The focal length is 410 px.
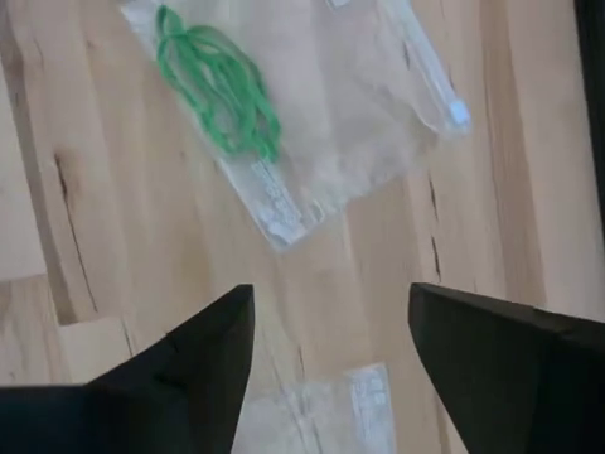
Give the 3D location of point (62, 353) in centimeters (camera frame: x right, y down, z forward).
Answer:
(-13.5, 7.1, 22.5)

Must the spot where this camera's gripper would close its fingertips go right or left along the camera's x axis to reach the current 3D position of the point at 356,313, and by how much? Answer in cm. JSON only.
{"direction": "right", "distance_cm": 2.6}

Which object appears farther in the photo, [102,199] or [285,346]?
[285,346]

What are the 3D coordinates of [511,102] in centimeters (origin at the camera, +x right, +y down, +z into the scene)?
(13.9, -8.3, 27.5)

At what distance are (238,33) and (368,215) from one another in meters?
0.13

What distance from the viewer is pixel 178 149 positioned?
234mm

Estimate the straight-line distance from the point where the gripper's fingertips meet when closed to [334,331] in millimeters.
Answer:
153

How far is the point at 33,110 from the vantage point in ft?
0.72

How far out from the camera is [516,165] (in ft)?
0.91

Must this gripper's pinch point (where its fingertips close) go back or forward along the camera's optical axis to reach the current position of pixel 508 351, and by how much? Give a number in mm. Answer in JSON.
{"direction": "back", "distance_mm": 40}

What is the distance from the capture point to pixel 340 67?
25.1 cm

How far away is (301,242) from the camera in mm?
250

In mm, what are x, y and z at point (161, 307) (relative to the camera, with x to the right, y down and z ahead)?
(-82, 46, 234)

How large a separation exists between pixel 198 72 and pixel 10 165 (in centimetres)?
11.5

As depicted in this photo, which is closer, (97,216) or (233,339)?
(233,339)

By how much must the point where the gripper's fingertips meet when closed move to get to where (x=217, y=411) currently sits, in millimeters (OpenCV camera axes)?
(-23, 13, -39)

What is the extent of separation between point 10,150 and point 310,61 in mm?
176

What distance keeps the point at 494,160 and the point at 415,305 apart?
0.21 metres

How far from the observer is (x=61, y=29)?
220mm

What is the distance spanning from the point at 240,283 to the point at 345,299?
0.219ft

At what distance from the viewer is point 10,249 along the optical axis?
21.8 cm

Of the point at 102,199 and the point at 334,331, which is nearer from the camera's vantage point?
the point at 102,199

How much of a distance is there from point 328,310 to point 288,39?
0.17 m

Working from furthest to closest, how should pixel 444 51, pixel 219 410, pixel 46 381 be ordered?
pixel 444 51 → pixel 46 381 → pixel 219 410

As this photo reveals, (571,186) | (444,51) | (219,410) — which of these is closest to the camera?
(219,410)

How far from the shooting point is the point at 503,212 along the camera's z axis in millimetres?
276

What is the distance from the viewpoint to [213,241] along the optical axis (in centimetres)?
23.9
